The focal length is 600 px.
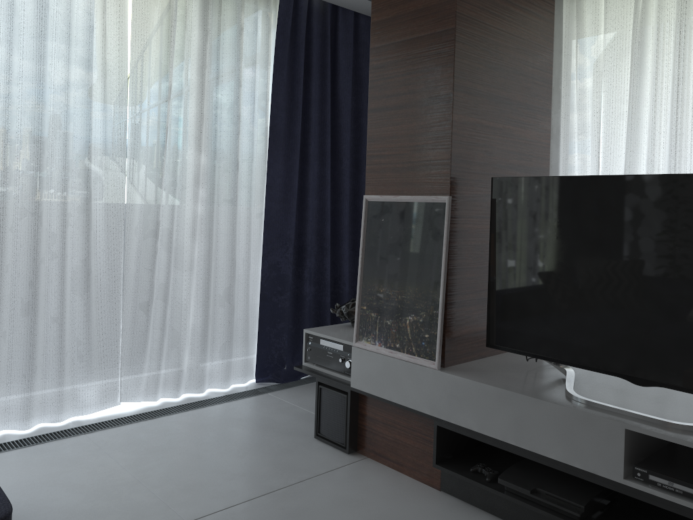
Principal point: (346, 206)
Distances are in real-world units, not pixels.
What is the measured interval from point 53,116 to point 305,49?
5.63 ft

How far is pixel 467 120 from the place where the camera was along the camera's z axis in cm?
251

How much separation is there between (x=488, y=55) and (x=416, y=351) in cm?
131

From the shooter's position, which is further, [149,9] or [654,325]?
[149,9]

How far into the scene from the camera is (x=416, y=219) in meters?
2.56

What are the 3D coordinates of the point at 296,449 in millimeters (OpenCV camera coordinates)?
(-238, 1143, 2817)

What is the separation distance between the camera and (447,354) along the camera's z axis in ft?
8.05

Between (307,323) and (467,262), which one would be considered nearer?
(467,262)

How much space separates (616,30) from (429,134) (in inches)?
66.3

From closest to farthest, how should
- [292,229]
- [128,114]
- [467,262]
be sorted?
1. [467,262]
2. [128,114]
3. [292,229]

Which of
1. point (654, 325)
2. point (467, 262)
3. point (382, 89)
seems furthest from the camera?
point (382, 89)

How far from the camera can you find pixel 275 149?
388cm

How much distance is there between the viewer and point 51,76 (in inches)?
119

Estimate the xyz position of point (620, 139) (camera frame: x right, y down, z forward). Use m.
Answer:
(1.58, -0.39, 3.46)

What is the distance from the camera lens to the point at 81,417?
3136 mm

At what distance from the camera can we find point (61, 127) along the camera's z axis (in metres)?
3.02

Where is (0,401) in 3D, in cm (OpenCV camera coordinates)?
(-166, 93, 286)

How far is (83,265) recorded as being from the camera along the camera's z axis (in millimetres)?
3075

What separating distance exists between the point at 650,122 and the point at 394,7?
1648mm

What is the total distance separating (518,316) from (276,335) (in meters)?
1.96

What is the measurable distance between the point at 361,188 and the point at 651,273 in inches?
101

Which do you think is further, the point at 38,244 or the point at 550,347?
the point at 38,244

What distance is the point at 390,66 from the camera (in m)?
2.71
